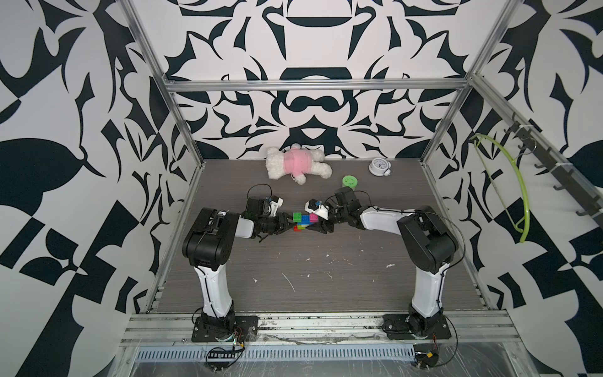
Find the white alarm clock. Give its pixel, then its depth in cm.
(379, 166), 116.0 cm
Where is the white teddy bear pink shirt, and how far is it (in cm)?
(297, 161), 109.5 cm
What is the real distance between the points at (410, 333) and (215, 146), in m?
1.121
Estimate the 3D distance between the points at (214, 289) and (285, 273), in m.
0.333
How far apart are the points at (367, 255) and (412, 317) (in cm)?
27.4
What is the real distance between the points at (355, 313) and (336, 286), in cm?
10.4
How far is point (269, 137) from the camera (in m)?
1.171
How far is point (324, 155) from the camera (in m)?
1.238
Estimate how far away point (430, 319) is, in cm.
64.0
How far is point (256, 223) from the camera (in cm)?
79.4
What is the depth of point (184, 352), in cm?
71.8
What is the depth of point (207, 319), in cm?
64.9
